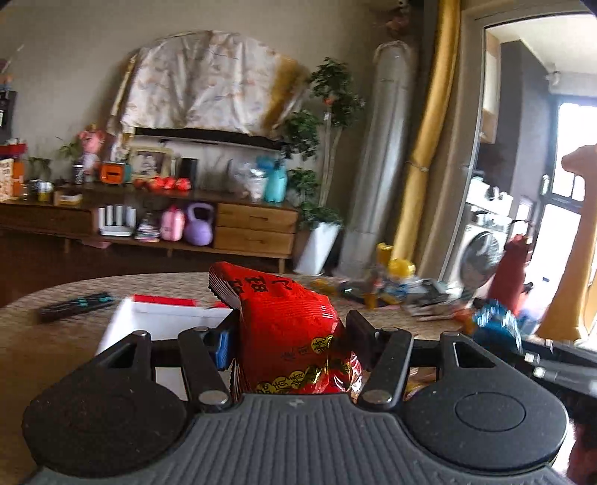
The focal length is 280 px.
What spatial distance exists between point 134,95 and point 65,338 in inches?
66.93

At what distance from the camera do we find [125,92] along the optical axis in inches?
53.63

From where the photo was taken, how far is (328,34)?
1560 millimetres

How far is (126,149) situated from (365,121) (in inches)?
65.37

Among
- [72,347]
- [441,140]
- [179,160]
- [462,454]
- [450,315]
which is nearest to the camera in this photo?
[462,454]

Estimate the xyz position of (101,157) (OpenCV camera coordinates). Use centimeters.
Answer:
(-133.6, -62.7, 150.7)

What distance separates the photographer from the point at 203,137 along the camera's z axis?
1669 mm

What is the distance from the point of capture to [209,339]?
9.9cm

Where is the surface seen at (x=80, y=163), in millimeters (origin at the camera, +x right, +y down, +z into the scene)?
(-1458, -574, 1409)

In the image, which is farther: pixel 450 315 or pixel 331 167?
pixel 331 167

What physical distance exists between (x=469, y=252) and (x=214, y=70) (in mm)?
2141

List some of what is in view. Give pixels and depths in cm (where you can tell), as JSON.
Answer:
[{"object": "remote control", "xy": [74, 303], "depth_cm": 37.6}, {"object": "wooden sideboard", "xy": [253, 228], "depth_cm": 168.8}, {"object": "patterned table", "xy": [44, 347]}, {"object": "red snack bag", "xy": [286, 328], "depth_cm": 11.4}, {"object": "blue snack packet", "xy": [499, 324], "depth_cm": 17.4}]

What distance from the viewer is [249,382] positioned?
0.108 metres

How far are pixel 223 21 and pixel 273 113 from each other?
2.671ft

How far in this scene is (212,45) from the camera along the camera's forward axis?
1.395 metres

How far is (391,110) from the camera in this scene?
1570mm

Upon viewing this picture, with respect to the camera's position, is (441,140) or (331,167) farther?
(331,167)

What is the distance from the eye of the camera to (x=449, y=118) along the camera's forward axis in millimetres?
1440
